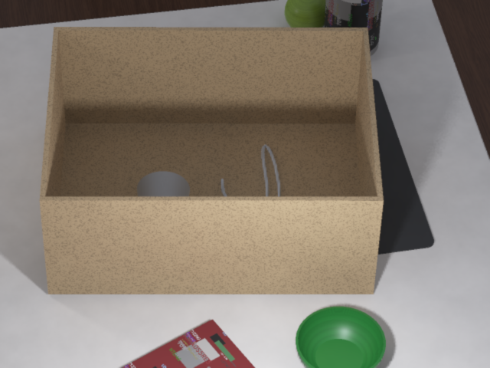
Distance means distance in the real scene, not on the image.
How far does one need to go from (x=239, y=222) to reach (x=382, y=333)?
215mm

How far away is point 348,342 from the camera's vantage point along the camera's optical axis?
7.279 ft

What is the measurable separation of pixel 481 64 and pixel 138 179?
1303 mm

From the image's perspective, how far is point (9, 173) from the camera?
240.5 centimetres

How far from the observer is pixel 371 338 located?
220.7 cm

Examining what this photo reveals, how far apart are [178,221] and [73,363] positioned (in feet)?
0.696

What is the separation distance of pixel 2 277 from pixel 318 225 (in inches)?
16.03

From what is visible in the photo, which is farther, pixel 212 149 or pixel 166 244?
pixel 212 149

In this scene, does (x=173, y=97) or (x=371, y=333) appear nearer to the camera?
(x=371, y=333)

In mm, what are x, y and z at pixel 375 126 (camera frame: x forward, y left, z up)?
(2232, -158, 69)

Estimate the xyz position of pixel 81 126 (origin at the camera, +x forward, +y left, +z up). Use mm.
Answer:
(2458, 218, 76)

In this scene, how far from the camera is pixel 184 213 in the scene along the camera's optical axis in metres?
2.159

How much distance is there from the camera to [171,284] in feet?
7.390

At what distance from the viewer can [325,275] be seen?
2.245m

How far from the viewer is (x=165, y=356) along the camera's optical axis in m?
2.189

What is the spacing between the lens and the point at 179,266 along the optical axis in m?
2.229

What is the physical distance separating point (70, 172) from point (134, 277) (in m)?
0.223

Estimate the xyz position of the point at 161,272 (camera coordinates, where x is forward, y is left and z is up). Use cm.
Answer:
(223.6, 10.2, -10.7)

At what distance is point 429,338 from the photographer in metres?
2.230

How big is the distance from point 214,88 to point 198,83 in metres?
0.023
